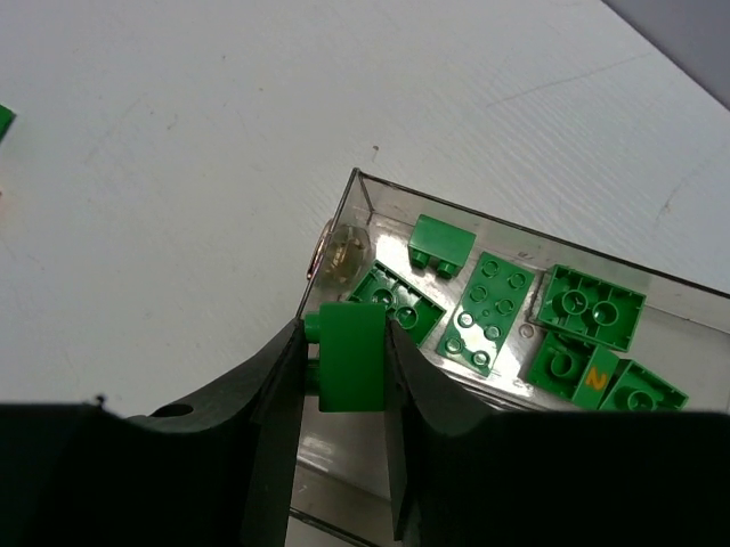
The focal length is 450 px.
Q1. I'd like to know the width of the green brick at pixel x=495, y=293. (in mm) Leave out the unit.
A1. 31

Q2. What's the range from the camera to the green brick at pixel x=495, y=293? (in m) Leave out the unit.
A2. 0.248

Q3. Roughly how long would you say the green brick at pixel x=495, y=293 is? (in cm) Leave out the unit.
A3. 6.1

